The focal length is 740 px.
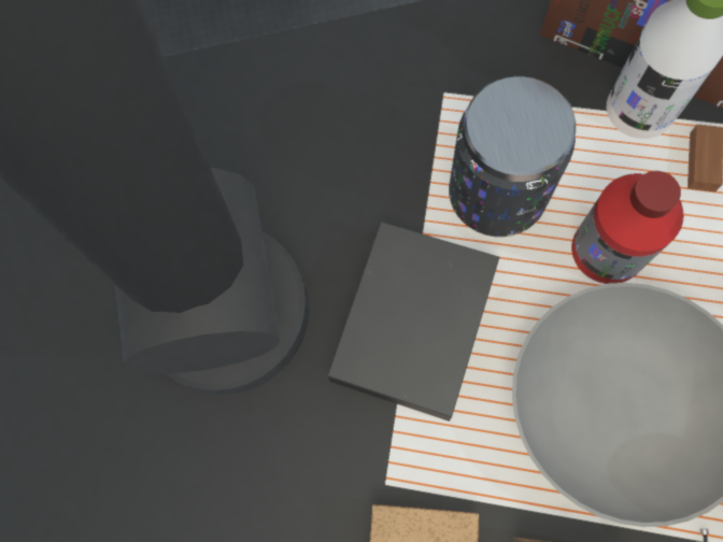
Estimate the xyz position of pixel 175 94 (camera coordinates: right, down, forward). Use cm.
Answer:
(-7.8, -7.4, 31.1)

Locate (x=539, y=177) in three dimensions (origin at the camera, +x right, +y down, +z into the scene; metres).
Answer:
(0.126, -0.066, 0.530)

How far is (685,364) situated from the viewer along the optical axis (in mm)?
592

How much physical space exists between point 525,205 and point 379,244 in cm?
12.0

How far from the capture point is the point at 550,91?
1.757 ft

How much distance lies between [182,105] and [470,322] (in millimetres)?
329

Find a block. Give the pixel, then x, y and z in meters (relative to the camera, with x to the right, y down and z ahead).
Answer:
(706, 158), at (0.289, -0.094, 0.634)

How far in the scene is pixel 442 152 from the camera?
666mm

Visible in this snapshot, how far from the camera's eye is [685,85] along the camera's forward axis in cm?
57.5

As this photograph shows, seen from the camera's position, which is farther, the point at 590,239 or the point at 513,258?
the point at 513,258

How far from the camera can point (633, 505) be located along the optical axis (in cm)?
55.1

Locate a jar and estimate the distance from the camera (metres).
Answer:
[510,155], 0.523 metres

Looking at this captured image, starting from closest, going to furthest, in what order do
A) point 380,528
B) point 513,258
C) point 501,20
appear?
point 380,528 < point 513,258 < point 501,20

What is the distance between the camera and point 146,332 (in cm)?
46.5

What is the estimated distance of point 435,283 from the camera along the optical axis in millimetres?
596

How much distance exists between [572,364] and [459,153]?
19.5 cm

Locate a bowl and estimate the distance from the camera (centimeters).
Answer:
(637,404), 59.0 centimeters

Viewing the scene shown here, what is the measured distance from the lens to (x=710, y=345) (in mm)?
580

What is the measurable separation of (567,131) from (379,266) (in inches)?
6.99

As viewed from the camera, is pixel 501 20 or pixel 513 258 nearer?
pixel 513 258

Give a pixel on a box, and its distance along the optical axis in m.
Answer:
(414,321), 0.588 m
